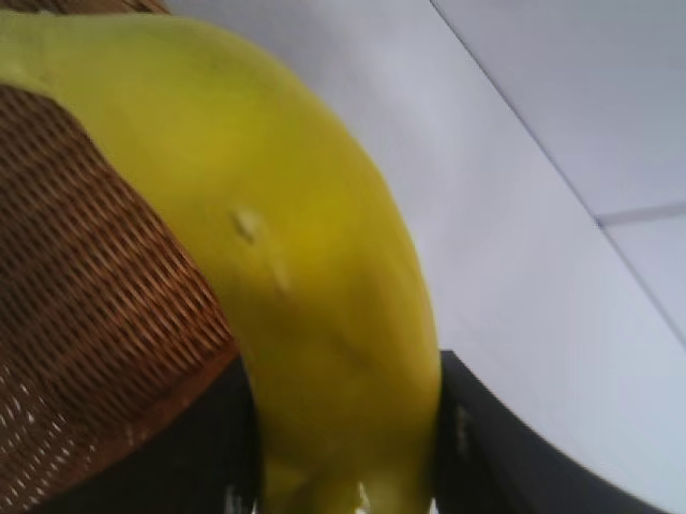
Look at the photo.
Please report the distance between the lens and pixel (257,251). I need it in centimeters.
roughly 8.6 centimeters
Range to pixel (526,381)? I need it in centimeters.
roughly 33.9 centimeters
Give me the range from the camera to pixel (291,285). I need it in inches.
roughly 3.4 inches
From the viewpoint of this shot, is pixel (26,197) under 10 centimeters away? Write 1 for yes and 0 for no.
0
